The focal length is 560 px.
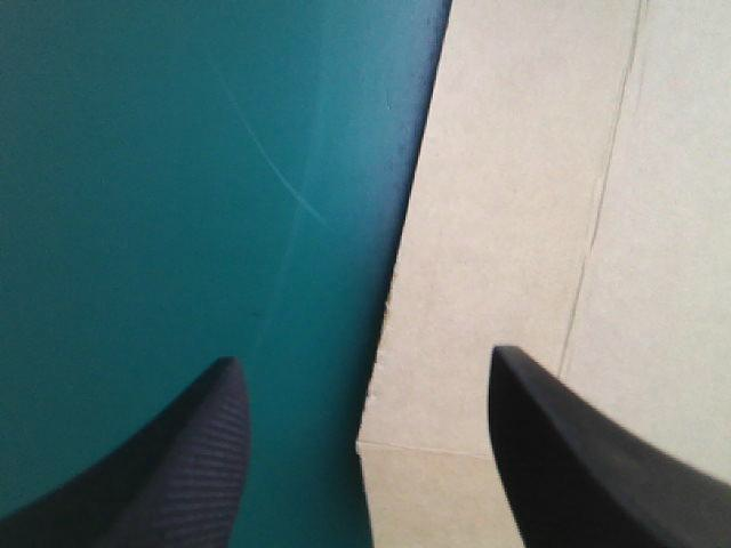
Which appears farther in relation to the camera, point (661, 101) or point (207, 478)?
point (661, 101)

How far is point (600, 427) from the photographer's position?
0.084 metres

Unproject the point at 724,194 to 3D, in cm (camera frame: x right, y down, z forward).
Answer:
(18.9, -2.7, 29.6)

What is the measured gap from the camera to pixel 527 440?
0.315 ft

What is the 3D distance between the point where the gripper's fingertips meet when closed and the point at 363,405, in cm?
18.7

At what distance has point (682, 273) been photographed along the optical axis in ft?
0.972

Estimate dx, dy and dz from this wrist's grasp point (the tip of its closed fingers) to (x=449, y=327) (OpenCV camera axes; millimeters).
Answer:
(45, 12, 179)

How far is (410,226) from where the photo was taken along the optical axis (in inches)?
11.83

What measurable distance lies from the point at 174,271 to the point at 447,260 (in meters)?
0.146

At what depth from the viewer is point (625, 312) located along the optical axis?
11.68 inches

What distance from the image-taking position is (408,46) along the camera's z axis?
0.304 meters

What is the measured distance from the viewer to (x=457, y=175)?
11.84 inches

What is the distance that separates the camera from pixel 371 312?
0.985 ft

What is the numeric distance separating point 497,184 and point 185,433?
0.243 m

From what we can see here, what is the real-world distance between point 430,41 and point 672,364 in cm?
21.2

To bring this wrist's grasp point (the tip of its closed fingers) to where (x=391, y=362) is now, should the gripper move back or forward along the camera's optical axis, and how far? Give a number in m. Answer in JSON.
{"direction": "forward", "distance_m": 0.179}

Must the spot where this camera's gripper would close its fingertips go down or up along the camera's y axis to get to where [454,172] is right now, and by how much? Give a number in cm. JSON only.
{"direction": "up", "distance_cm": 7.0}

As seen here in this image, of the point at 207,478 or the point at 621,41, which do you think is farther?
the point at 621,41

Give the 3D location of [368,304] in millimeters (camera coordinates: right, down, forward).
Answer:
(4, 31, 301)

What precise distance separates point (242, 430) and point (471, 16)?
10.32 inches

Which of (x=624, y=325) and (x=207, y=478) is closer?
(x=207, y=478)

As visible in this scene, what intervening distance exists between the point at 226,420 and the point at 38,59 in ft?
0.957

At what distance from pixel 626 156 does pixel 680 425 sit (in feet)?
0.467

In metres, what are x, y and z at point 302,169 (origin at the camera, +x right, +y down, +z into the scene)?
(-0.032, -0.041, 0.304)

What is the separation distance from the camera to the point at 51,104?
0.310 meters
